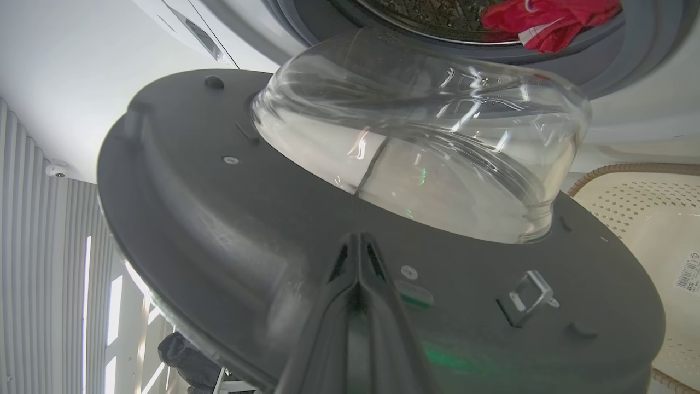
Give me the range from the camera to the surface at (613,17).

approx. 23.0 cm

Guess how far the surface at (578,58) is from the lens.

approx. 25.8 cm

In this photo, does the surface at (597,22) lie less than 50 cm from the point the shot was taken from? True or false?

true

